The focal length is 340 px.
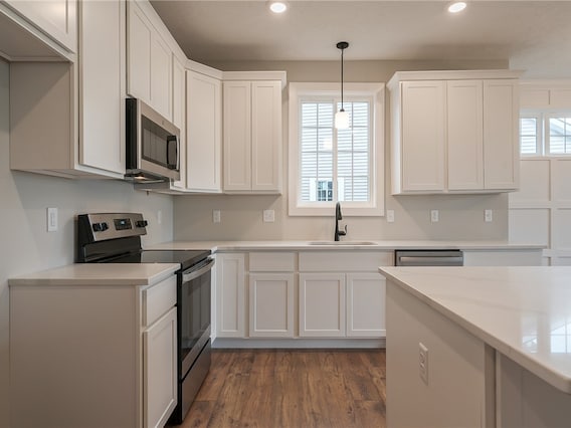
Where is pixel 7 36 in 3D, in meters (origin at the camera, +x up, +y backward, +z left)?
(0.66, -1.26, 1.03)

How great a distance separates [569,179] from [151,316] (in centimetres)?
458

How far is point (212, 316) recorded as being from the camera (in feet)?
9.23

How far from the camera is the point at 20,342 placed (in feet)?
4.63

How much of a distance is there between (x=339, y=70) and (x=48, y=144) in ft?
9.19

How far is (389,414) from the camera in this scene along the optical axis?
1370 mm

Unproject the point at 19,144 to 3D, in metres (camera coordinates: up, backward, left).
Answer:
(0.30, -1.46, 1.14)

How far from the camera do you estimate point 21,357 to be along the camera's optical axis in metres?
1.41

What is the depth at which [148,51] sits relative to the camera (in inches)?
85.0

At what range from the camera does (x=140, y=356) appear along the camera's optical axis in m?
1.44

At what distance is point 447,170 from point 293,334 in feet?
6.74

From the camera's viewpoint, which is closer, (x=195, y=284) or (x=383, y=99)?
(x=195, y=284)

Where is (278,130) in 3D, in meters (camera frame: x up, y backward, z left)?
(0.79, -3.16, 0.06)

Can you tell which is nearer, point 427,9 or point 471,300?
point 471,300

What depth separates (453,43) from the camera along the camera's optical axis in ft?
10.1

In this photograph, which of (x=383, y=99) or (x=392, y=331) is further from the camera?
(x=383, y=99)

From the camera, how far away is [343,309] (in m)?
2.87

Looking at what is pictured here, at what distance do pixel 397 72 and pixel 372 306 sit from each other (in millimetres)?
2144

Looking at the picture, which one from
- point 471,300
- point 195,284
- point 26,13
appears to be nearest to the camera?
point 471,300

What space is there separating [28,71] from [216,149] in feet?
5.74

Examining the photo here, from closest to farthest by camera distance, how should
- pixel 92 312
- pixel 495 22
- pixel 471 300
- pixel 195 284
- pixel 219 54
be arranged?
1. pixel 471 300
2. pixel 92 312
3. pixel 195 284
4. pixel 495 22
5. pixel 219 54

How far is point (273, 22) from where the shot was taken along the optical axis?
108 inches

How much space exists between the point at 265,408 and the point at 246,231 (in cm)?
175
